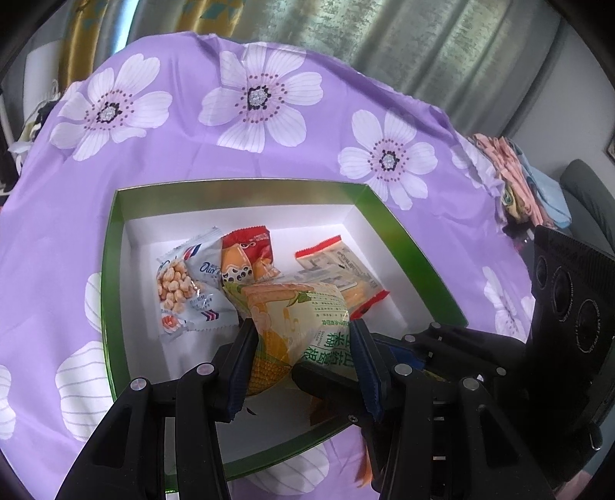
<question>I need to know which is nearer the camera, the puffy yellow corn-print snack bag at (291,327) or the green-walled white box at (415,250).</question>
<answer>The puffy yellow corn-print snack bag.</answer>
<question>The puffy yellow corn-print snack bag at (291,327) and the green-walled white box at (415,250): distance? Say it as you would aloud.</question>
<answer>Eighteen centimetres.</answer>
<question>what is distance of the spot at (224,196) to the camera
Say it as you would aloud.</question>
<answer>Twenty centimetres.</answer>
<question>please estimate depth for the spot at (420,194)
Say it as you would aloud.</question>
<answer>Forty-eight centimetres.</answer>
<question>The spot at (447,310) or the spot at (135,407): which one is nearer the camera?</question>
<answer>The spot at (135,407).</answer>
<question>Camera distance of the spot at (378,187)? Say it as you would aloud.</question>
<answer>Forty-four centimetres.</answer>
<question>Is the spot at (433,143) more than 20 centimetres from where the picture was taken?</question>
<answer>Yes.</answer>
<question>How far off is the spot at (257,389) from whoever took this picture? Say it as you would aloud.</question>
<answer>Ten centimetres.</answer>
